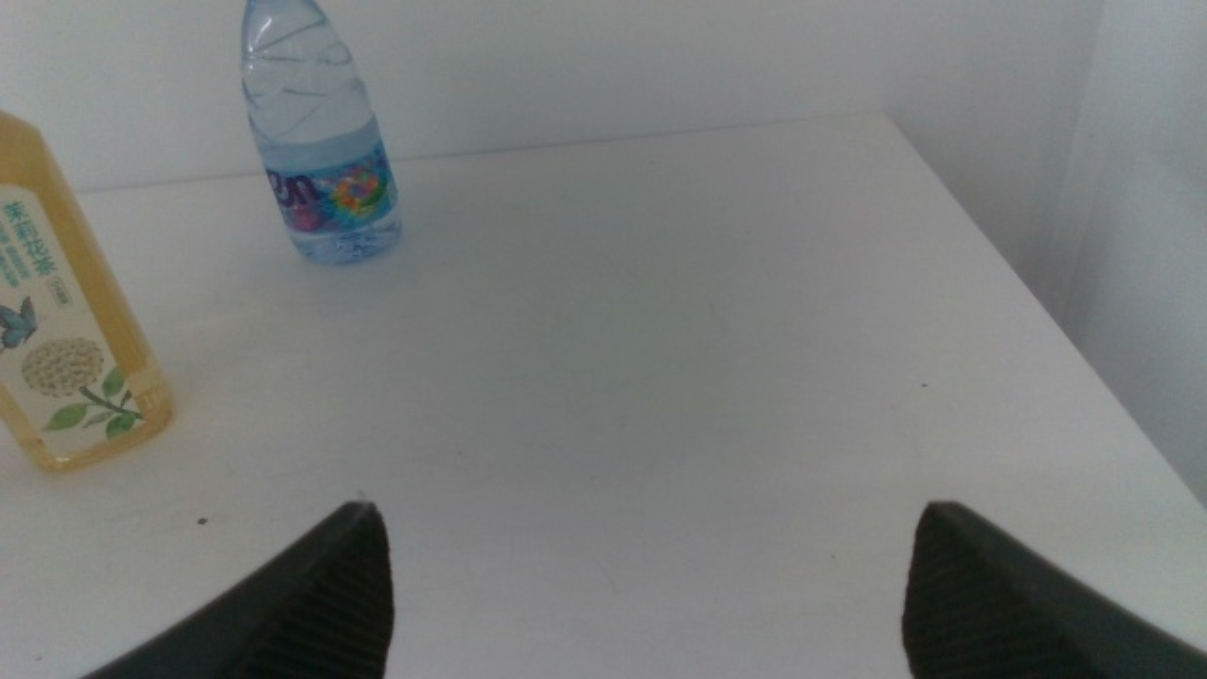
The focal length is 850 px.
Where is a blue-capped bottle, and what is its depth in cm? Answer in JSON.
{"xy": [315, 132], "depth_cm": 45.3}
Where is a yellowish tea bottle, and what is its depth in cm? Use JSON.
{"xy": [85, 397], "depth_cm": 35.6}
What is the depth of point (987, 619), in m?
0.096
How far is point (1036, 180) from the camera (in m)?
0.650
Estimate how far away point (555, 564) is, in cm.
30.0
